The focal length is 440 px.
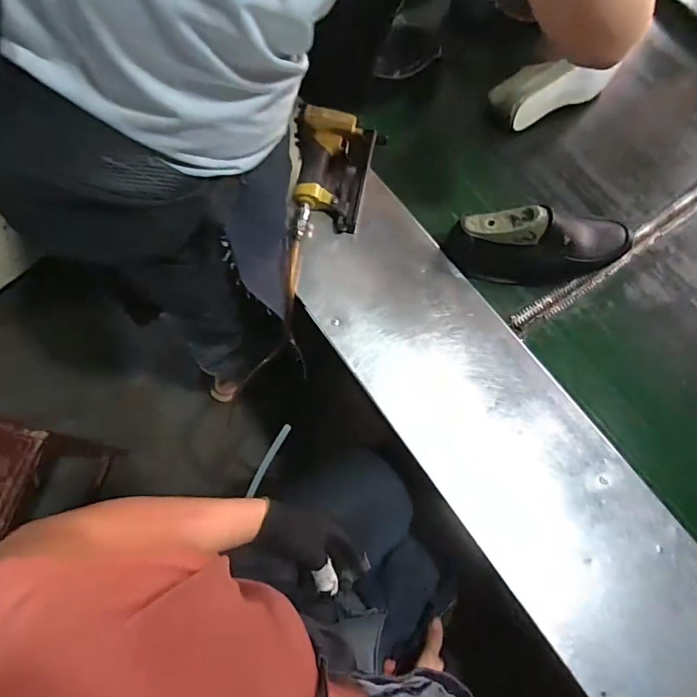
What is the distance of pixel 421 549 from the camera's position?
666 millimetres

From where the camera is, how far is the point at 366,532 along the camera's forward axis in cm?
64.9

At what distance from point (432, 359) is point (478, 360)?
6.4 centimetres

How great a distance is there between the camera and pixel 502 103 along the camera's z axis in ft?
2.565

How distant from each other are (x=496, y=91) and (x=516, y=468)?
2.122 ft

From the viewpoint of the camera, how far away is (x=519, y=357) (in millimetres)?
610

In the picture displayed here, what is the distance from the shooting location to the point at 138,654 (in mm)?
176

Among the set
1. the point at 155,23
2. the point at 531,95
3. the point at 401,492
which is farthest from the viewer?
the point at 531,95

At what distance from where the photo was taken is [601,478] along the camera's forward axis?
566 mm

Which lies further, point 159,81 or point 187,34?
point 159,81

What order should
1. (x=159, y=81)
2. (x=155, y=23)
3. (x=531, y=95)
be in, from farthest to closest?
(x=531, y=95) > (x=159, y=81) > (x=155, y=23)

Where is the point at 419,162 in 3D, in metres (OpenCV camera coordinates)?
(0.131, -0.341, 0.817)

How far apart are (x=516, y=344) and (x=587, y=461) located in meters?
0.174

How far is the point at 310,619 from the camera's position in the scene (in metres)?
0.587

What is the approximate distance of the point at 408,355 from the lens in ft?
1.993

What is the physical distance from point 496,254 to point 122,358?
1078 mm

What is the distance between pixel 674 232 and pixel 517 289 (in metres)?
0.293

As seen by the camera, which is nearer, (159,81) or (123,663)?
(123,663)

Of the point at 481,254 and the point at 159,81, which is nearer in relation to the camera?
the point at 159,81

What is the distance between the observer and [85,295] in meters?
1.283

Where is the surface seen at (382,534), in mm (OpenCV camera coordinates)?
(48, 269, 642)

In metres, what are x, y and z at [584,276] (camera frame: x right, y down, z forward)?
(0.371, -0.113, 0.701)

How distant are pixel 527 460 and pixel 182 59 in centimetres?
56.3
